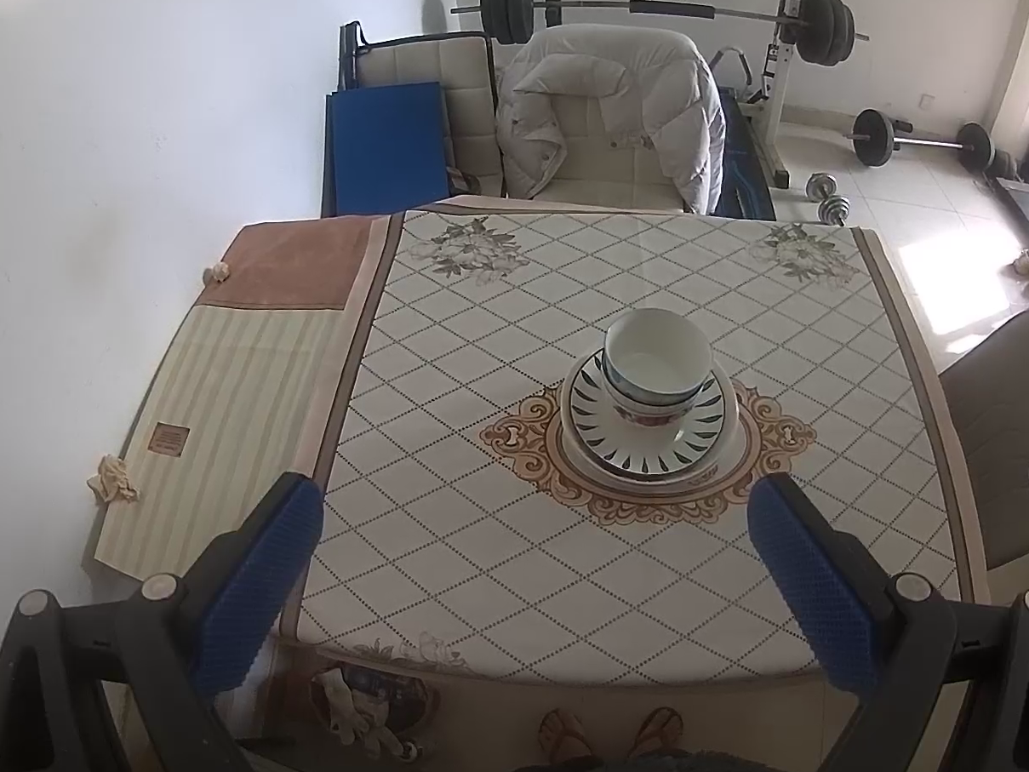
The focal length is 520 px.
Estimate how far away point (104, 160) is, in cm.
54.4
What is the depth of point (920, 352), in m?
0.632
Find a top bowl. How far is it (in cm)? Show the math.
Position in the image: (658, 357)
Edge pixels: (603, 357), (711, 357)
Size in pixels = 711 - 603 = 108 px
Real size ≈ 11.5 cm
Distance from the camera = focal length × real size / size in pixels = 520 × 11.5 / 108 = 55.4 cm
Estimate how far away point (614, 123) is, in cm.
126.2
